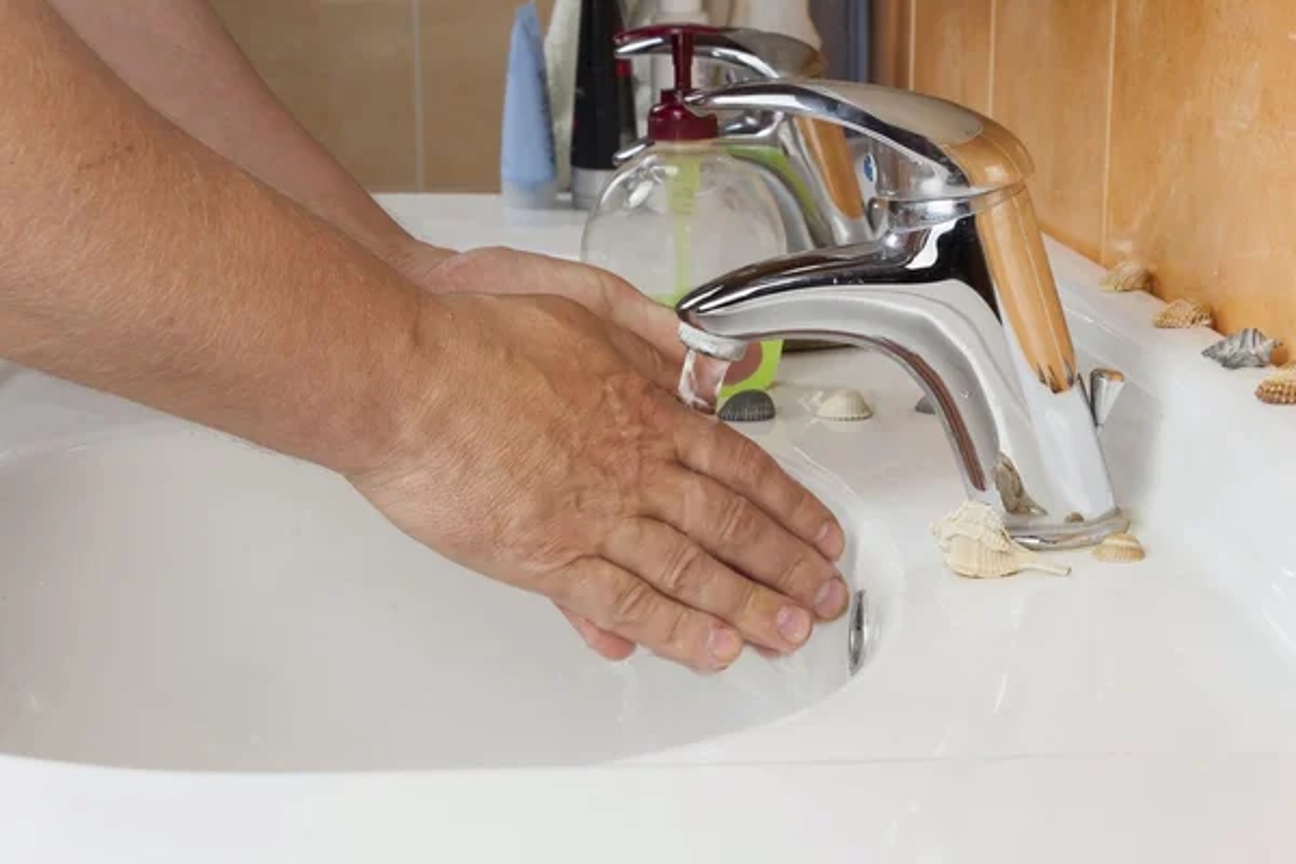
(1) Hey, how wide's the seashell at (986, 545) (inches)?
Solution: About 1.0 inches
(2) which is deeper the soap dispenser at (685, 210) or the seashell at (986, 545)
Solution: The soap dispenser
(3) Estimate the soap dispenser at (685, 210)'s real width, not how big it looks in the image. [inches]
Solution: About 3.7 inches
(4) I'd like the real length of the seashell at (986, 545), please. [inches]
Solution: About 2.1 inches
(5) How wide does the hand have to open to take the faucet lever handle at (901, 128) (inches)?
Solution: About 1.5 inches
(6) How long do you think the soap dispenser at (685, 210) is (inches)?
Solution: About 7.1 inches
